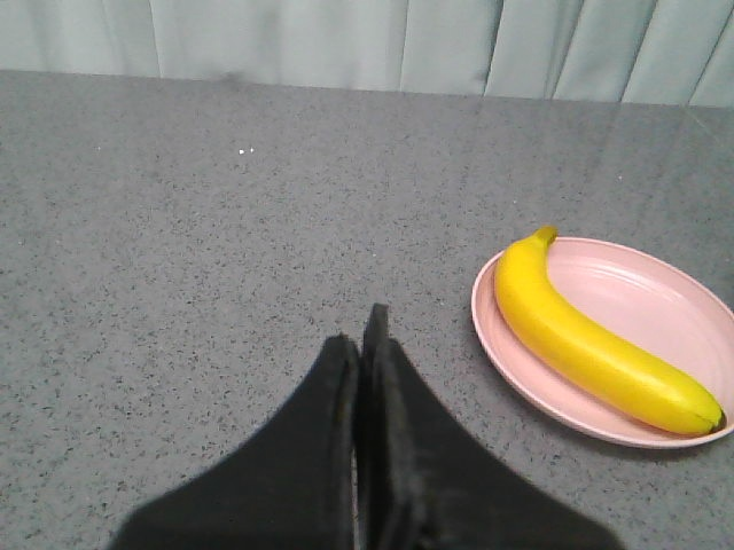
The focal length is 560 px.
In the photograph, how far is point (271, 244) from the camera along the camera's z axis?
1.635 ft

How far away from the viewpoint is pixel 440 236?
20.47 inches

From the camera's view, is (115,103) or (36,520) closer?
(36,520)

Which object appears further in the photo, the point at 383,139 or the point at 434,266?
the point at 383,139

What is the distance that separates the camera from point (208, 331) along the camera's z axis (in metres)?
0.42

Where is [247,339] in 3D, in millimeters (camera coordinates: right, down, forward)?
(-89, 66, 413)

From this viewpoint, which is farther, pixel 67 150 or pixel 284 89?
pixel 284 89

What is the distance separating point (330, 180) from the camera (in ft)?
1.92

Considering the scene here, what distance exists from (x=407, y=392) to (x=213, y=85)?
72.7cm

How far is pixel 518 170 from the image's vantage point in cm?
62.0

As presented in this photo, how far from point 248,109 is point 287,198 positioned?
0.663 feet

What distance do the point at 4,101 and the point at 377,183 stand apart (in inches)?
18.62

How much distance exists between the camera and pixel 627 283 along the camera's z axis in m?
0.47

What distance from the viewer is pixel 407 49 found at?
0.73 m

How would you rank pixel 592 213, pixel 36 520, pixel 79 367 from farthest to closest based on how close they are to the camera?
pixel 592 213 > pixel 79 367 > pixel 36 520

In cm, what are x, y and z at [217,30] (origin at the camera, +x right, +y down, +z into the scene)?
(-19.0, -27.7, 71.4)

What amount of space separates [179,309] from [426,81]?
47.6 cm

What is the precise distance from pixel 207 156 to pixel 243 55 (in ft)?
0.65

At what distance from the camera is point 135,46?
0.73 metres

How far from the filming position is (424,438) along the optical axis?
78 millimetres

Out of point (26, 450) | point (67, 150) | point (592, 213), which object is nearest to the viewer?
point (26, 450)

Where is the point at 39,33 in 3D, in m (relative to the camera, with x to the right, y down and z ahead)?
(-0.414, -0.272, 0.715)

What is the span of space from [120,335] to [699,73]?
76.3 centimetres
